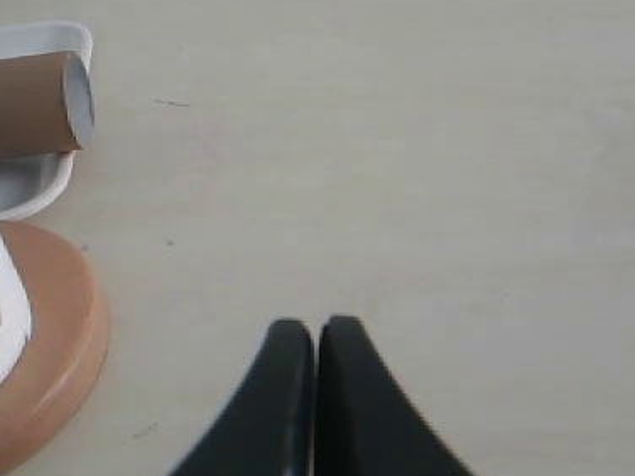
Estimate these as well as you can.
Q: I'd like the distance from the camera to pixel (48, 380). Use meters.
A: Approx. 0.304 m.
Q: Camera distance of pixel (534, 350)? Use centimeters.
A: Approx. 32.2 cm.
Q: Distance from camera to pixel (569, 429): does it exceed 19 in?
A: No.
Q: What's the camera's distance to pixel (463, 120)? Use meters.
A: Approx. 0.434 m.
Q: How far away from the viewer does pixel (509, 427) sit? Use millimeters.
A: Approx. 299 mm.
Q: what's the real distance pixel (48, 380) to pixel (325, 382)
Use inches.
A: Approx. 9.0 in.
